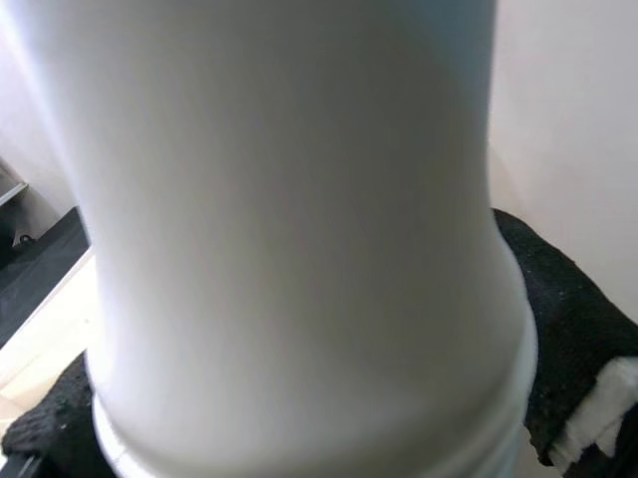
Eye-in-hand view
distance camera point (397,176)
Spell it out.
eight centimetres

How far from the camera would you say point (446,376) is? Spell it out.
seven centimetres

Please tell me the depth of point (340,235) as seen from the camera. Spell it out.
eight centimetres

Checking: how far is point (272,268) from point (394,388)? Spell it out.
three centimetres

What distance is point (272,268) from the camera at? Spell it out.
eight centimetres

Estimate depth: point (405,386). Spell it out.
seven centimetres

